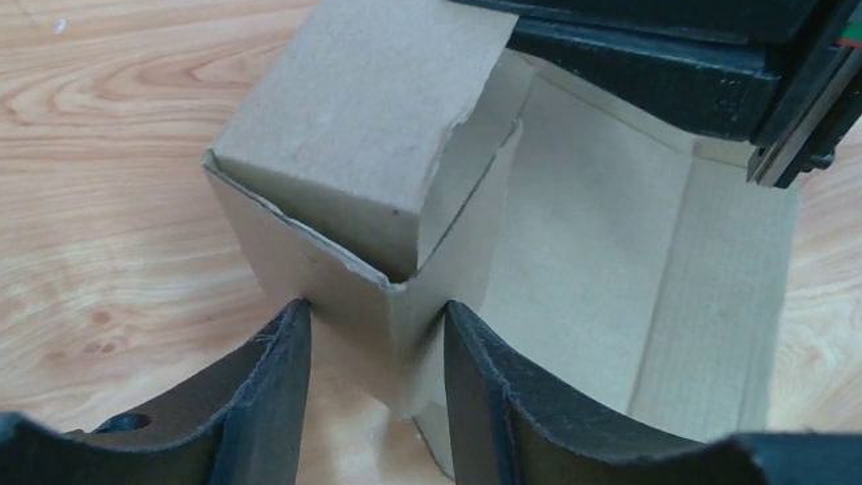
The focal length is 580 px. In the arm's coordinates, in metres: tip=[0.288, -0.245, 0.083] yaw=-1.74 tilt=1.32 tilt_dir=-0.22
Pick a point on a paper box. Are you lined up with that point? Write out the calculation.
Paper box: at (434, 176)
Going straight down, the gripper lands at: (375, 312)
Gap right in the image ≈ 0.003 m
Gap up in the image ≈ 0.013 m
Image right, in the arm's axes = (cos(yaw), sin(yaw)) = (cos(-1.74), sin(-1.74)) = (-0.168, -0.986)
Image up, in the arm's axes = (-sin(yaw), cos(yaw)) = (0.986, -0.168)
Move = gap right * image right + gap up * image up = 0.003 * (-0.168, -0.986) + 0.013 * (0.986, -0.168) = (0.012, -0.005) m
Target = tip + move = (0.288, -0.245) + (0.012, -0.005) = (0.300, -0.250) m
Distance to move = sqrt(0.012^2 + (-0.005)^2) = 0.013 m
Lined up (within 0.02 m)? 0.013 < 0.02, so yes
